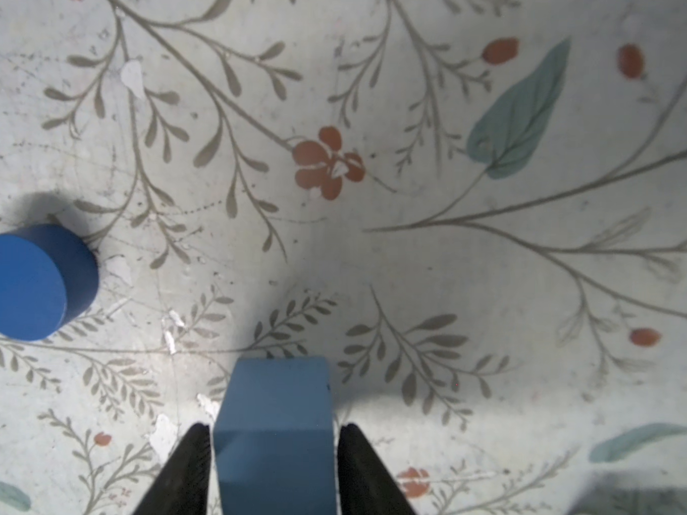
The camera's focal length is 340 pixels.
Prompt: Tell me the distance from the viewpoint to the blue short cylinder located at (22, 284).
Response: 7.7 cm

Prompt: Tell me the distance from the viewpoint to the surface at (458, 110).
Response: 9.6 cm

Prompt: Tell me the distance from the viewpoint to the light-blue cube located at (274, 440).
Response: 8.0 cm

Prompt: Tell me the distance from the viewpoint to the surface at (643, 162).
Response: 10.5 cm

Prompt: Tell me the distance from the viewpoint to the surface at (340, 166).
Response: 9.5 cm

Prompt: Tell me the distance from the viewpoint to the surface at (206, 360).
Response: 10.5 cm

